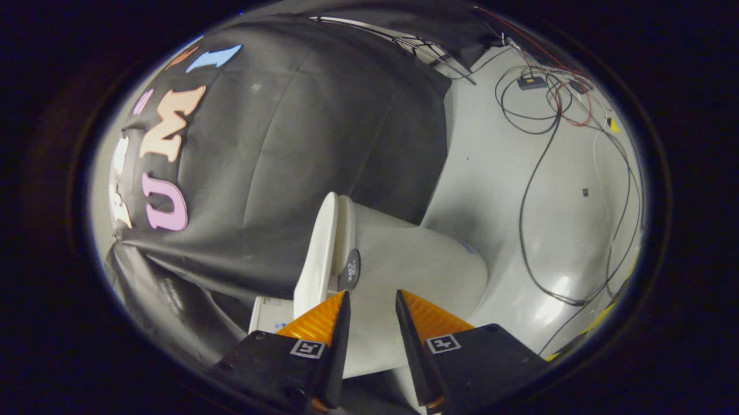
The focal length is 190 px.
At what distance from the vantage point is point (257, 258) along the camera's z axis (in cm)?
56.9

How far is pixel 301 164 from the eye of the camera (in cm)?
49.0

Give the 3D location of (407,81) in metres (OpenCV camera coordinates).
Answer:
(0.111, -0.504, 0.465)

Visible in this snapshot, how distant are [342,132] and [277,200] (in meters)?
0.30

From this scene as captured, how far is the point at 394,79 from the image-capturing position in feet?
1.47

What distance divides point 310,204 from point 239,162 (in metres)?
0.28

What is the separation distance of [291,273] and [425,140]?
2.343 feet

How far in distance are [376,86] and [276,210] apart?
54.5 centimetres

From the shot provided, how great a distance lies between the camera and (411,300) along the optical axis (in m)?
0.12

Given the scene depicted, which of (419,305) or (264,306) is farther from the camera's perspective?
(264,306)

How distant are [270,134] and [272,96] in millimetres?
145

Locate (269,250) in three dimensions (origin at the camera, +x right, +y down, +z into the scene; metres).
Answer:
(-0.372, 0.157, 0.568)

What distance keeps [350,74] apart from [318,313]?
633 mm

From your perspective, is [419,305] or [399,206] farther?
[399,206]

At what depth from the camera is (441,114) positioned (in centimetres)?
54.2

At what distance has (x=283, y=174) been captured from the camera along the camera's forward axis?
1.602ft

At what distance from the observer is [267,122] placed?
1.356ft

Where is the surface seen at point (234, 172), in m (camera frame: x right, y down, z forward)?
(-0.442, -0.144, 0.446)

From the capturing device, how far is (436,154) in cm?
57.3

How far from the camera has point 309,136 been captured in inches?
18.22

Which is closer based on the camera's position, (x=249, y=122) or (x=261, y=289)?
(x=249, y=122)

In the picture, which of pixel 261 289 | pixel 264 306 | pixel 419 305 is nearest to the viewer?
pixel 419 305

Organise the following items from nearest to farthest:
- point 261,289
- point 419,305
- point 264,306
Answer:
point 419,305 → point 264,306 → point 261,289
